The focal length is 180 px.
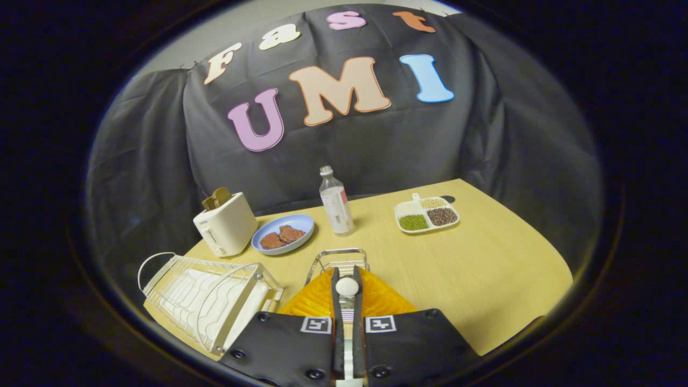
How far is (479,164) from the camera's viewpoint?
616mm

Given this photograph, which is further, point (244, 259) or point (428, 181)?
point (428, 181)

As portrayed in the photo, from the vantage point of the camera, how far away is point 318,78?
1.874 feet

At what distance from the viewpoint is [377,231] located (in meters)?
0.435

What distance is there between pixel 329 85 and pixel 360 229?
0.662m

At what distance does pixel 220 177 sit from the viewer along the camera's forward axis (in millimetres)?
793

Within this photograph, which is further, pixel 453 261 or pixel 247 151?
pixel 247 151

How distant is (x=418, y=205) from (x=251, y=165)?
0.760 m

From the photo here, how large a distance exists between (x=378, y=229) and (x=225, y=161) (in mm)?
853

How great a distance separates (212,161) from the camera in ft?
2.477

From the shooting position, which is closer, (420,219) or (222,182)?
(420,219)

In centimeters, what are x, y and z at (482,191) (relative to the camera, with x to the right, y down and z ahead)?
(63.1, -5.0, 63.8)

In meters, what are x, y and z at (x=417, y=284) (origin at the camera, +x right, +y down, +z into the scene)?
(0.122, 0.165, 0.253)

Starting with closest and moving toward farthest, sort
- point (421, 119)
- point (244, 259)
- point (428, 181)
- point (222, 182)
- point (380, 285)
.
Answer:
point (380, 285) < point (244, 259) < point (421, 119) < point (428, 181) < point (222, 182)

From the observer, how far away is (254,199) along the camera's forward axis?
83.5cm

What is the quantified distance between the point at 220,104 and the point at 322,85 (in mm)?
581

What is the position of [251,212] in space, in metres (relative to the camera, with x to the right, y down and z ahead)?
(-0.360, 0.053, 0.596)

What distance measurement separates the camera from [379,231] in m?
0.435

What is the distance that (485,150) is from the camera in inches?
22.93

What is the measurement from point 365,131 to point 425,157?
0.906ft

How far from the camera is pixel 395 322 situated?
0.204 ft

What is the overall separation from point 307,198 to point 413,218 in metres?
0.528

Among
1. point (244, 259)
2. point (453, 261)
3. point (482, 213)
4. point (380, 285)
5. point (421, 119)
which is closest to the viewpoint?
point (380, 285)
